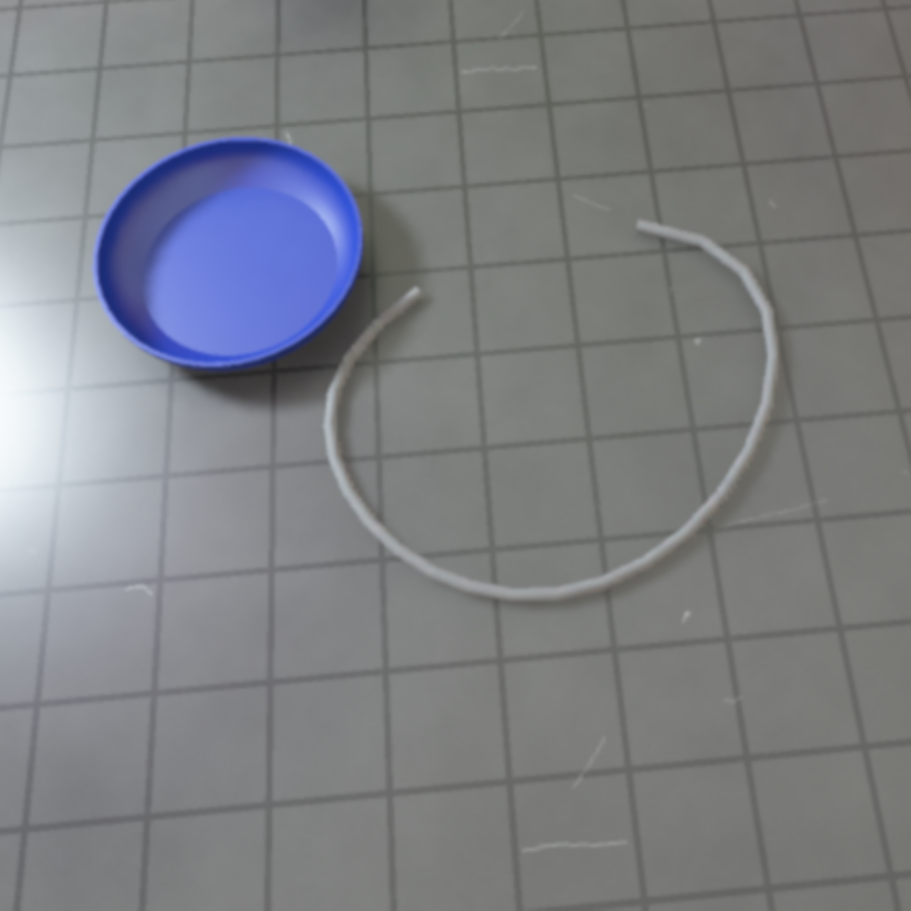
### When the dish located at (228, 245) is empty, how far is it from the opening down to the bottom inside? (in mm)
16

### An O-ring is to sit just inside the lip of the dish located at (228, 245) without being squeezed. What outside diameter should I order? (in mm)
99

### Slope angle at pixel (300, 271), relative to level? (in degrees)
0

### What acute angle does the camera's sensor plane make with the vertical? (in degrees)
68

